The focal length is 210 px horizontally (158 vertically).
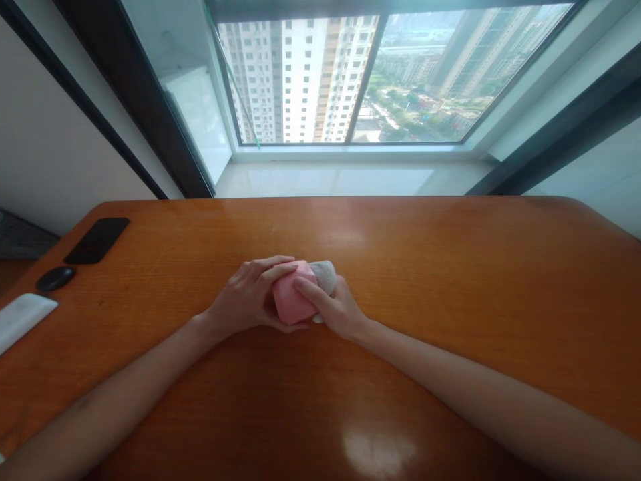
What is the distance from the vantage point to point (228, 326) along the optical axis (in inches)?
10.39

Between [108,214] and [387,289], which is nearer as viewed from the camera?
[387,289]

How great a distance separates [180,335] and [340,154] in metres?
2.14

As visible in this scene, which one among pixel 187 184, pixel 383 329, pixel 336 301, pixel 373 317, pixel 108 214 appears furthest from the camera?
pixel 187 184

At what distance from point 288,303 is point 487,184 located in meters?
0.81

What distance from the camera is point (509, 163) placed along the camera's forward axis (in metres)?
0.69

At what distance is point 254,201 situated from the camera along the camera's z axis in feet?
1.73

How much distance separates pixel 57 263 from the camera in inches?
13.20

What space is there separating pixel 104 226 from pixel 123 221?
0.146 ft

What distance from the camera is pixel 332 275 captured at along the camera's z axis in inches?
10.82

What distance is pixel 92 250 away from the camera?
1.196 feet

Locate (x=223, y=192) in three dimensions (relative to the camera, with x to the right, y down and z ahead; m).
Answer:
(-1.055, -0.691, 2.058)

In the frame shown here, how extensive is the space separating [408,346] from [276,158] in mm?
2003

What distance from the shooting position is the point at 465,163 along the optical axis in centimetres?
216.0

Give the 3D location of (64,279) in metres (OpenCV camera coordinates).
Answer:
(-0.508, 0.104, 0.315)

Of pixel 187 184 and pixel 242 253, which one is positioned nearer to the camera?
pixel 242 253

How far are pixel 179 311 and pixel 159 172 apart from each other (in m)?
0.47

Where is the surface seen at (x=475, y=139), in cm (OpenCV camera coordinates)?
(120.6, -107.6, 194.1)

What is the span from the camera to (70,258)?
0.35m

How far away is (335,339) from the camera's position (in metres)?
0.32

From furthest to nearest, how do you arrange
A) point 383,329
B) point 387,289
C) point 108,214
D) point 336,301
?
point 108,214 > point 387,289 > point 383,329 > point 336,301

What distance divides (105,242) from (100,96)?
1.242 ft
